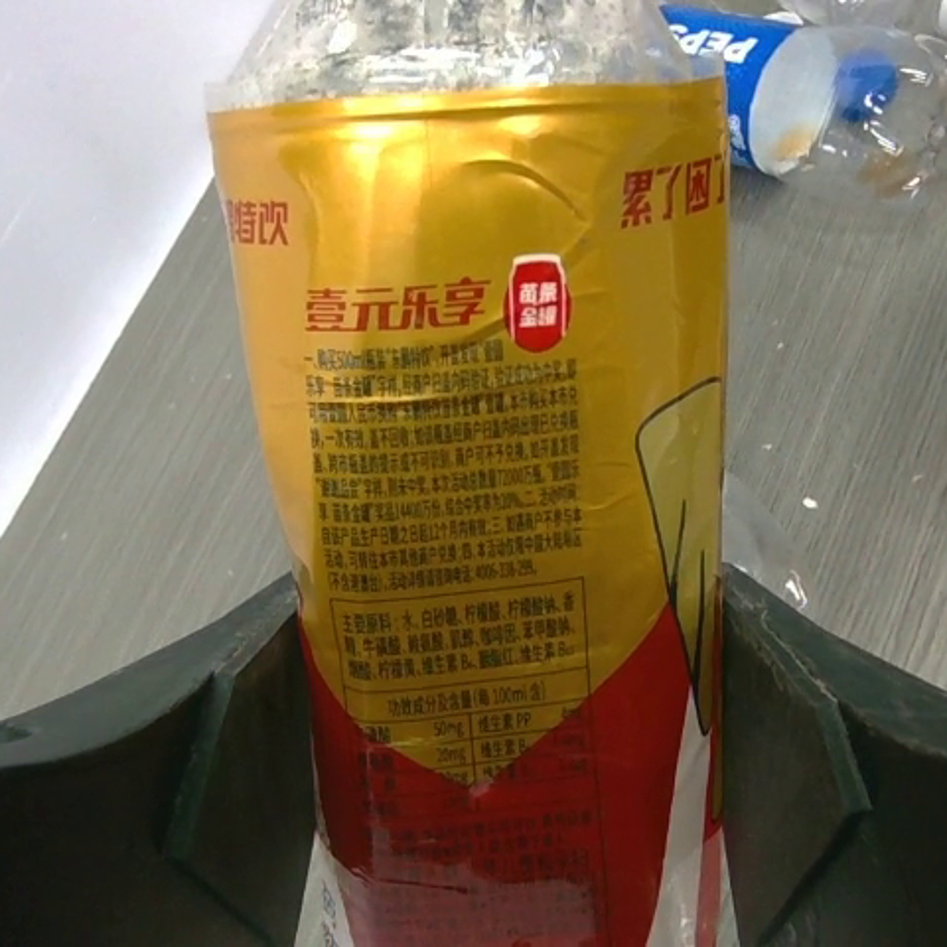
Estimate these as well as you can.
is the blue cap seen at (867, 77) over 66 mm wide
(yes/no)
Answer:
no
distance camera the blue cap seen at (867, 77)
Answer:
around 14.3 in
